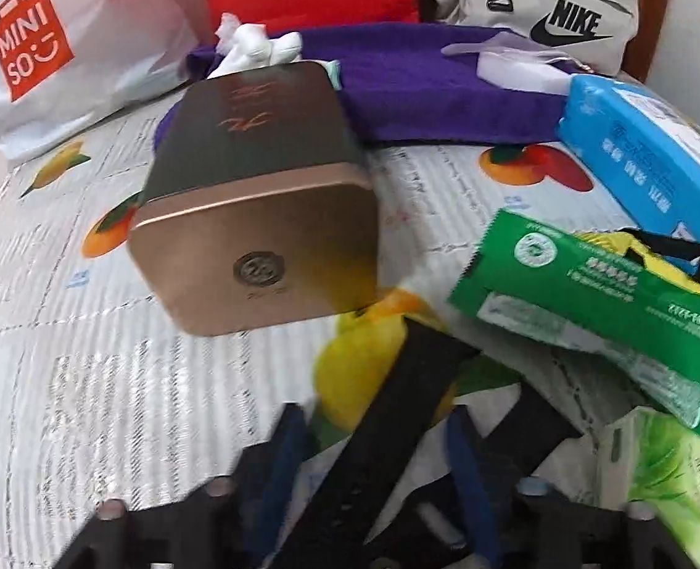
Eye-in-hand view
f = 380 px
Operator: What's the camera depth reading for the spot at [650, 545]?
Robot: 0.044 meters
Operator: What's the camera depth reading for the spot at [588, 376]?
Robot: 0.126 meters
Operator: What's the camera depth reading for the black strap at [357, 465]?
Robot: 0.111 meters
